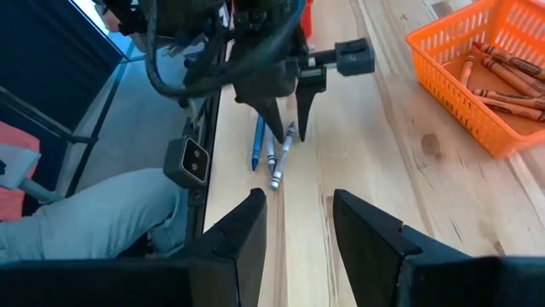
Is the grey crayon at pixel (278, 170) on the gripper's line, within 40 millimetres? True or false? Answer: False
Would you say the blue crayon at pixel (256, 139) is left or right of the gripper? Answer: Left
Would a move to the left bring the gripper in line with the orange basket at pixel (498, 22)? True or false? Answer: False
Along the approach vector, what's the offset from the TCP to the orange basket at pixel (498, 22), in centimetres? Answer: 22.4 centimetres
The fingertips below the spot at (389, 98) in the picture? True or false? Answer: True
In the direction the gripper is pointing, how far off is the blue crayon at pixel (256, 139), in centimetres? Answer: 23.0 centimetres
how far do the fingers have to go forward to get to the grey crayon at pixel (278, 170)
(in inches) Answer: 7.4 inches
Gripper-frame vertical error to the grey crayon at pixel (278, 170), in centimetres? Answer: Down by 7.1 centimetres
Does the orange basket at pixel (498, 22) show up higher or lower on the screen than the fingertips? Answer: Higher
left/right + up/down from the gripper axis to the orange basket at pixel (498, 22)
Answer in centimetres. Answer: Right by 22.3 centimetres and up by 8.4 centimetres
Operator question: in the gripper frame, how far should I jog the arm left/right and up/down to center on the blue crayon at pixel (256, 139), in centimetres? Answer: Left by 3.7 centimetres and down by 4.8 centimetres
